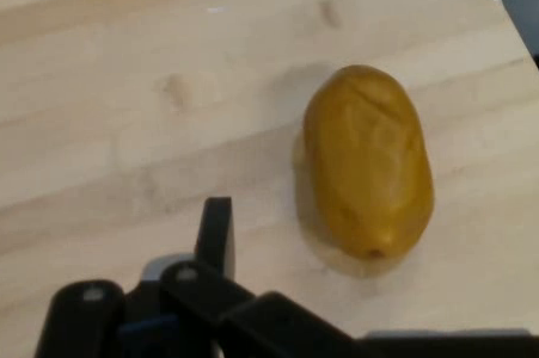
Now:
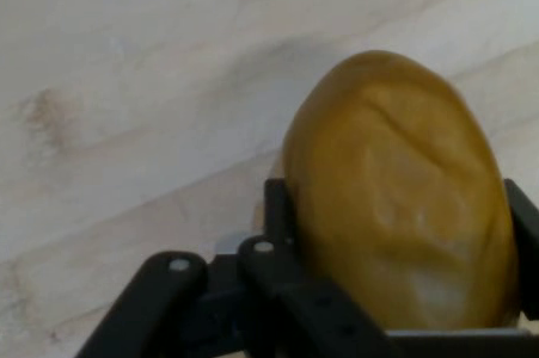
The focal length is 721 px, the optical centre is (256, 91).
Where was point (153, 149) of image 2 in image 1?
[235, 113]
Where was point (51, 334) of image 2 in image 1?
[166, 209]
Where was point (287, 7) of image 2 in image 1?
[323, 42]
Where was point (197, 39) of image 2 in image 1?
[267, 55]
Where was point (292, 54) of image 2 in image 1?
[323, 68]
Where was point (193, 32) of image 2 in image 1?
[265, 51]
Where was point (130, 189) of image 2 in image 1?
[219, 134]
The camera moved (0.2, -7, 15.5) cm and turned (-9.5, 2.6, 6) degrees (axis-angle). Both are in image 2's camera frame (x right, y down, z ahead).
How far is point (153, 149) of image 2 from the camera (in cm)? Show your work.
In image 1: (235, 113)
Lens distortion: small
Corrected for the turn = (235, 113) rotated by (9.5, -2.6, -6) degrees = (198, -3)
Shift in y = -3 - 149 = -152 px
Pixels from centre = -3 - 91 = -94 px
Depth = (focal length * move down - pixels from centre * move ahead) / shift = (721 * (-7) - (-94) * 15.5) / (-152) = (-5047 - (-1457)) / (-152) = -3590 / (-152) = 23.6 cm
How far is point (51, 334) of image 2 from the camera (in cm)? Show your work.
In image 1: (166, 209)
Lens distortion: small
Corrected for the turn = (166, 209) rotated by (9.5, -2.6, -6) degrees = (141, 99)
Shift in y = 99 - 334 = -235 px
Pixels from centre = 99 - 91 = 8 px
Depth = (focal length * move down - pixels from centre * move ahead) / shift = (721 * (-7) - 8 * 15.5) / (-235) = (-5047 - 124) / (-235) = -5171 / (-235) = 22.0 cm
